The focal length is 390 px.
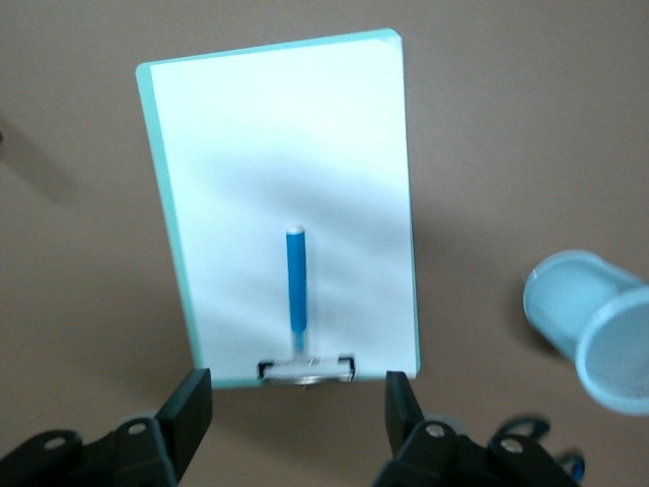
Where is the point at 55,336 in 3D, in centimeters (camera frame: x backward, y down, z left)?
(-39.8, 9.3, 27.8)

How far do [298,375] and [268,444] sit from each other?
0.095 metres

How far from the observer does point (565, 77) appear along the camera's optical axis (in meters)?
0.314

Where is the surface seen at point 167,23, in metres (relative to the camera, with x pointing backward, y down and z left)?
(-0.322, -0.183, 0.132)

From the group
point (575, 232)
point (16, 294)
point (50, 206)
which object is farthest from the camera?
point (16, 294)

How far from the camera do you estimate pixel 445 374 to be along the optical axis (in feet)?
1.252

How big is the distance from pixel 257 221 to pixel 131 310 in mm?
159

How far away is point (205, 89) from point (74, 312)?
0.257 m

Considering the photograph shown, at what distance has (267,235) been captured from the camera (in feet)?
1.176

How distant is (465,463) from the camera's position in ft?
0.341

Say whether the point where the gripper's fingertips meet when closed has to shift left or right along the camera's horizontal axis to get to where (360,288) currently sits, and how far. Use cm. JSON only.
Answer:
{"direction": "right", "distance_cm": 4.2}

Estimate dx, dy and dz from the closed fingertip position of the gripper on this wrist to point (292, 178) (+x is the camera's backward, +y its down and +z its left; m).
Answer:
(-0.181, -0.119, 0.019)

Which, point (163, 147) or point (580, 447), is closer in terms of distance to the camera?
point (163, 147)

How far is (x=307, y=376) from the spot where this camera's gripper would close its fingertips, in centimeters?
23.0

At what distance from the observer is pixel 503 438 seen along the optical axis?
0.106m

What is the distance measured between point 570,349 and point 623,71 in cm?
22.4

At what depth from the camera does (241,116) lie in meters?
0.335

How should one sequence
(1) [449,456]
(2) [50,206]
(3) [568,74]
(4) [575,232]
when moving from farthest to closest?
(2) [50,206]
(4) [575,232]
(3) [568,74]
(1) [449,456]

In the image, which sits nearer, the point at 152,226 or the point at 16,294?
the point at 152,226

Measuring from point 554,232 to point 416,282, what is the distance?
12.7 cm

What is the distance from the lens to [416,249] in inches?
13.97

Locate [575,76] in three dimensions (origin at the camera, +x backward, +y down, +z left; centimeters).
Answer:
(-31.3, -13.6, -20.0)

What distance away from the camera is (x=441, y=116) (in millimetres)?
326

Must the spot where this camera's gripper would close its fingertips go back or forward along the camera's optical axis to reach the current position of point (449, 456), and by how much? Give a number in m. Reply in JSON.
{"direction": "back", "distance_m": 0.062}

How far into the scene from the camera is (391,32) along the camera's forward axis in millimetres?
313

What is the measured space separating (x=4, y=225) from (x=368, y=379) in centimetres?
38.3
